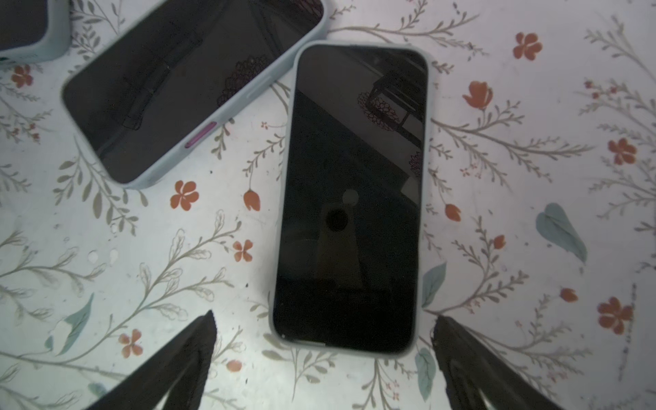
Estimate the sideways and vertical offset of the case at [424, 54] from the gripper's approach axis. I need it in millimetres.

It's 55 mm to the right and 97 mm up in the gripper's frame.

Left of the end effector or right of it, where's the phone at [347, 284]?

Right, as far as I can tell.

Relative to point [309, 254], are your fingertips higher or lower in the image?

The fingertips are lower in the image.

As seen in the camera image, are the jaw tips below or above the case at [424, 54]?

The jaw tips appear below the case at [424, 54] in the camera image.

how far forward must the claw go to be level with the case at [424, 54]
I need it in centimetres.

About 8.2 cm, forward only.

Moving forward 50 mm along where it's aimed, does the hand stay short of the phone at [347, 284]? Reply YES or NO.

NO.

